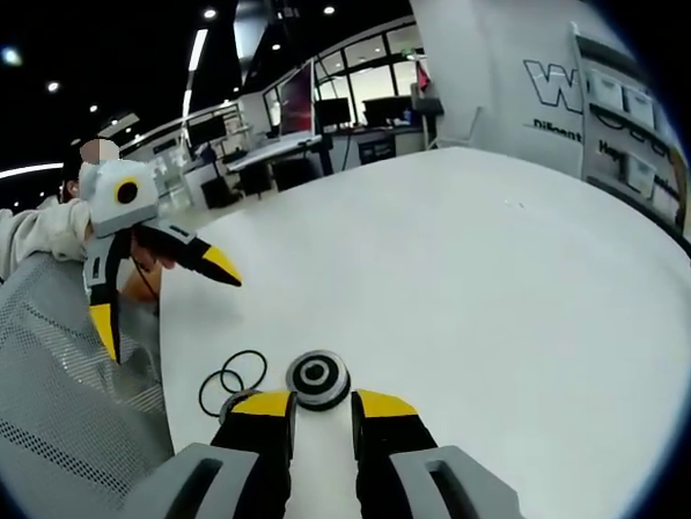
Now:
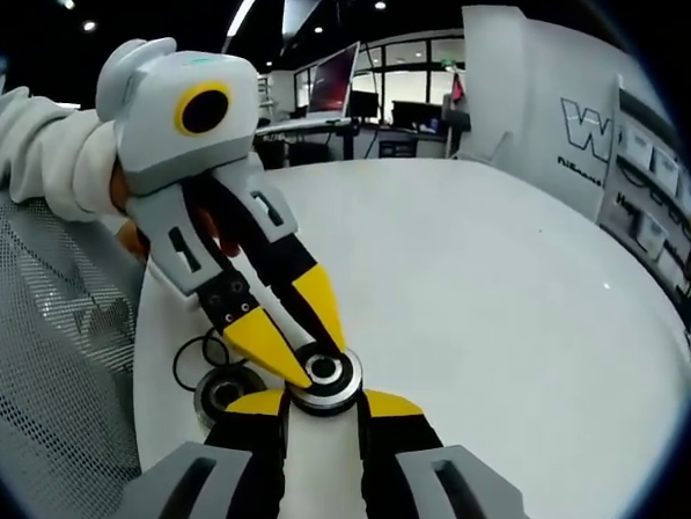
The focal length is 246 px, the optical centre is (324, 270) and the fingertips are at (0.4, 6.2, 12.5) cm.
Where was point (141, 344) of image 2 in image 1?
[168, 382]
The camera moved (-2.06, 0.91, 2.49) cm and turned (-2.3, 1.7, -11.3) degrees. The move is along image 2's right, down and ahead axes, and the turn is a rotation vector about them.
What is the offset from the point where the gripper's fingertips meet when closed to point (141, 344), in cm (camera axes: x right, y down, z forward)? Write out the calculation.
Same point in image 1: (168, 382)
Lens distortion: too large to triangulate
Depth by eye: about 14.9 cm
Right of the camera: about -14.5 cm
Down from the camera: about 5.8 cm
From the fingertips = (right, down, depth) - fingertips = (-14.5, 5.8, 14.9) - (0.4, 6.2, 12.5) = (-14.9, -0.4, 2.4) cm
Would closing now pinch that exact spot? no
